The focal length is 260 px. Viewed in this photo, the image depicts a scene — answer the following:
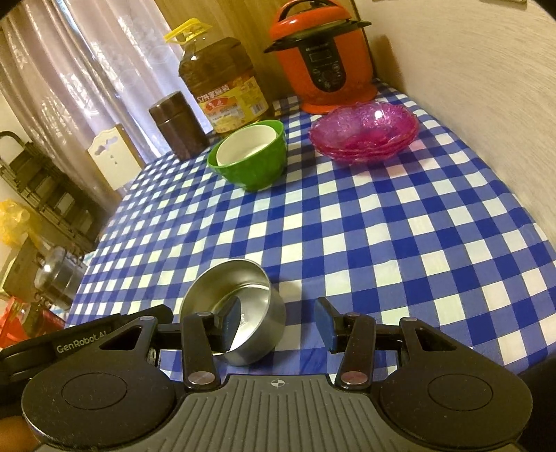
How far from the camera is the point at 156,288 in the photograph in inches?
15.42

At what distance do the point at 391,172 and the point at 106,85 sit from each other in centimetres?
183.6

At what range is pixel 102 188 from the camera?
1.884 metres

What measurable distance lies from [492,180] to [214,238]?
43.3 centimetres

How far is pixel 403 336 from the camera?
0.076 meters

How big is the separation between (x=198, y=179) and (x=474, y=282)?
575 millimetres

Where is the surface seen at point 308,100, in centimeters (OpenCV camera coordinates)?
(7.7, -34.2, 56.3)

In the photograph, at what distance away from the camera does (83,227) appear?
1931 millimetres

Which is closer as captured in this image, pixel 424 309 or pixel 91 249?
pixel 424 309

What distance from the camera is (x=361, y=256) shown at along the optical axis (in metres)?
0.284

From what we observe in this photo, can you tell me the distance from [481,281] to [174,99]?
2.495 ft

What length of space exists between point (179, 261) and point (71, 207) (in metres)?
2.270

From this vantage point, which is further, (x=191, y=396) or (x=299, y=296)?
(x=299, y=296)

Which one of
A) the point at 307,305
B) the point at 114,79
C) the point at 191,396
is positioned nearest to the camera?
the point at 191,396

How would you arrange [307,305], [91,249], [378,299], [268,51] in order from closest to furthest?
[378,299], [307,305], [268,51], [91,249]

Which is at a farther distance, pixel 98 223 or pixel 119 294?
pixel 98 223

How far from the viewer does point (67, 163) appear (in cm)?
164.5

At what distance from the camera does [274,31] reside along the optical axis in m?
0.447

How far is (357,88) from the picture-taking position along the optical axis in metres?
0.498

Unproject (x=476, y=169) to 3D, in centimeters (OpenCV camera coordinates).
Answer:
(28.9, -10.4, 28.5)

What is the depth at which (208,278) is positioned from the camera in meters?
0.298

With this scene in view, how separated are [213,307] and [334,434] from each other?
285mm

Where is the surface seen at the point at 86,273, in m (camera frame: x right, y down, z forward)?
(-0.485, 0.080, 0.530)
